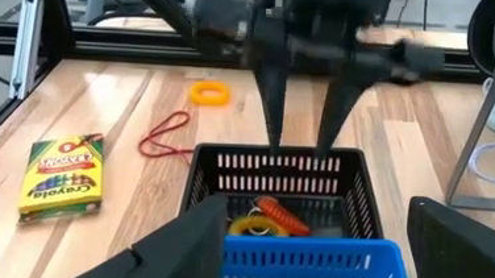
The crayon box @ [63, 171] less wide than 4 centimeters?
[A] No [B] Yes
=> A
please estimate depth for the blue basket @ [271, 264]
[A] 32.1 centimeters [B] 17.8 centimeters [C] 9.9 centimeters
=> A
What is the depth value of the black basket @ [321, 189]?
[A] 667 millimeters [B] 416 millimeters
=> B
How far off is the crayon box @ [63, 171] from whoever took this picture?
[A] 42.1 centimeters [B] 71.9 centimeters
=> A
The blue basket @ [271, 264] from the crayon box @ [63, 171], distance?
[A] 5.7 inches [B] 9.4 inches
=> B
